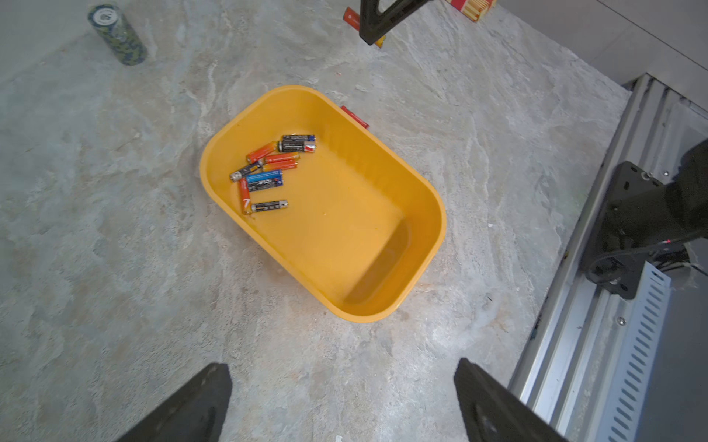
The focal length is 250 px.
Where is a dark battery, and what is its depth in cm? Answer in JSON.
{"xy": [274, 204], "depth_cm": 29.8}
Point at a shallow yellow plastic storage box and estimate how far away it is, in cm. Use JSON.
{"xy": [355, 237], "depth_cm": 30.4}
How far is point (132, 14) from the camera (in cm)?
35.1
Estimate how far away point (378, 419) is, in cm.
25.6
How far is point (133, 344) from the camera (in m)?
0.249
